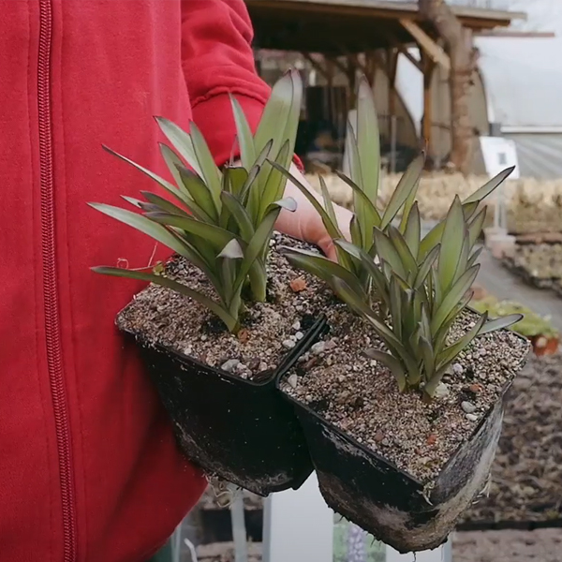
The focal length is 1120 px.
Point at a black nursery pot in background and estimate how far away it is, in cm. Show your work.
Pixel: (232, 419)
Edge pixels: (125, 332), (307, 477)
Size in pixels = sqrt((307 - 125)^2 + (477 - 332)^2) = 233 px
True size: about 13.2 cm
Depth = focal length * true size / size in pixels = 1120 * 13.2 / 233 = 63.5 cm
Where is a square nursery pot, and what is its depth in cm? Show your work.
Pixel: (396, 487)
Edge pixels: (319, 481), (488, 474)
Size in pixels = sqrt((488 - 319)^2 + (481 - 474)^2) = 169 px
True size: about 9.0 cm
Depth = focal length * true size / size in pixels = 1120 * 9.0 / 169 = 59.6 cm
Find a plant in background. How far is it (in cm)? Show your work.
Pixel: (219, 203)
Edge pixels: (174, 289), (290, 70)
Size in pixels = sqrt((290 - 174)^2 + (289 - 70)^2) = 248 px
True size: about 13.5 cm
Depth = focal length * true size / size in pixels = 1120 * 13.5 / 248 = 61.0 cm
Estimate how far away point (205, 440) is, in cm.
65.2
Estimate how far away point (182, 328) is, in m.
0.629
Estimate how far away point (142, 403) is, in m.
0.667
